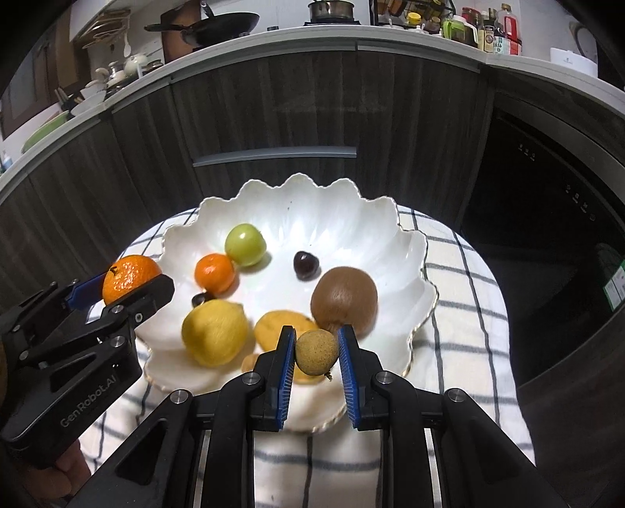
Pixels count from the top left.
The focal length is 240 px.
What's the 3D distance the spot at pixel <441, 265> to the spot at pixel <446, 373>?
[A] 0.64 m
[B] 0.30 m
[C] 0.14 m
C
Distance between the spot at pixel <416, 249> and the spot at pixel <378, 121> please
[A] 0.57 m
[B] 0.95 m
A
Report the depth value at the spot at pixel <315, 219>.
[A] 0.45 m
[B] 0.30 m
B
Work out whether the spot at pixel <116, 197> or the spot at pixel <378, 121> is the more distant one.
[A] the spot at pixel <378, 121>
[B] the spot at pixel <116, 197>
B
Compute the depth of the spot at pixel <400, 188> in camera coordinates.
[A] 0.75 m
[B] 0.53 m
A
